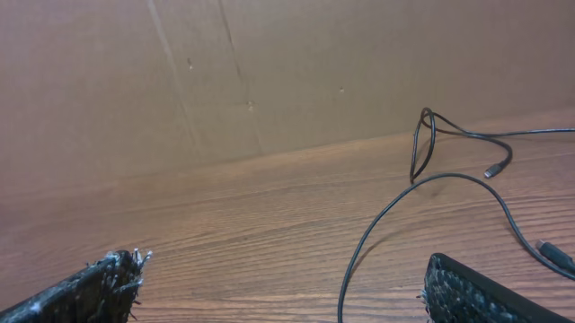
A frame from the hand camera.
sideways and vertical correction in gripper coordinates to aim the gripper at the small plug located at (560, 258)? The sideways and vertical offset from the gripper's axis to the small plug located at (560, 258) is 25.0cm right and 12.0cm down.
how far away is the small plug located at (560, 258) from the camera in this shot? The camera is 26.4cm from the small plug located at (560, 258).
